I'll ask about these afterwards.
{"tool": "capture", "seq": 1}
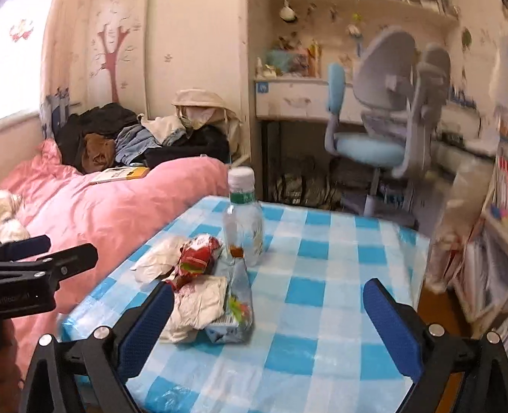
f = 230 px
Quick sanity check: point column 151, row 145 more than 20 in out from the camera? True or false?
True

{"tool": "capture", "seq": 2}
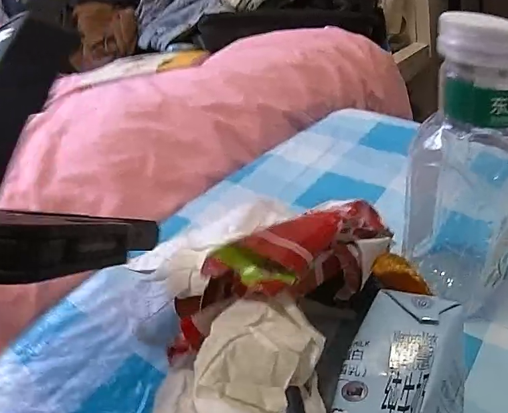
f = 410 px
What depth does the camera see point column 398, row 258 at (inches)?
7.6 in

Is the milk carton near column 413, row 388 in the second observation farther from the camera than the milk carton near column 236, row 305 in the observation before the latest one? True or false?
False

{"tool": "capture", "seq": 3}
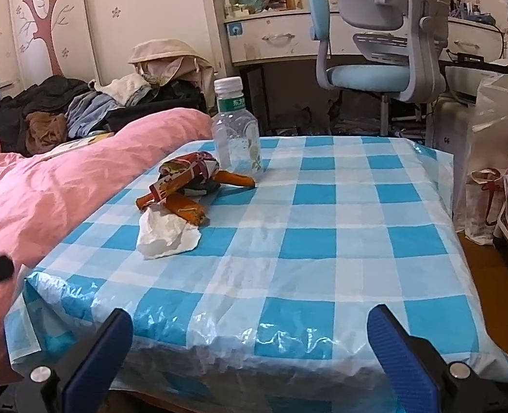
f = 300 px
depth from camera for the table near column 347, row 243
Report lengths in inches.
11.3 in

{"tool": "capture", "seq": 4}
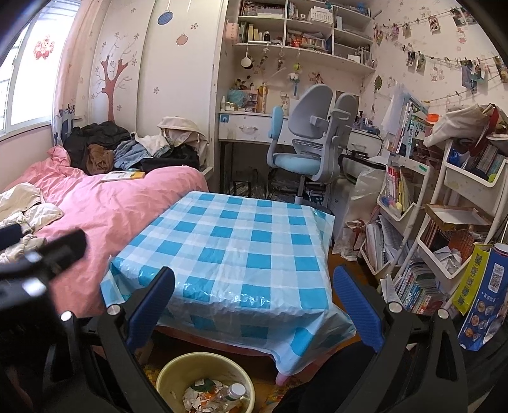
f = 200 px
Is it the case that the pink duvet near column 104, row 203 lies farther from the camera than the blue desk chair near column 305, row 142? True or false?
False

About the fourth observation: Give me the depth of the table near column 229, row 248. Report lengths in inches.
18.8 in

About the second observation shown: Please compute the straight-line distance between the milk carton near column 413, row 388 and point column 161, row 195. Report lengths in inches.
10.6 in

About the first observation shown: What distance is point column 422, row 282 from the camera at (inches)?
14.8 in

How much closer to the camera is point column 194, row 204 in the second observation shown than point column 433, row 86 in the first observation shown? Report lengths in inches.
4.7 in

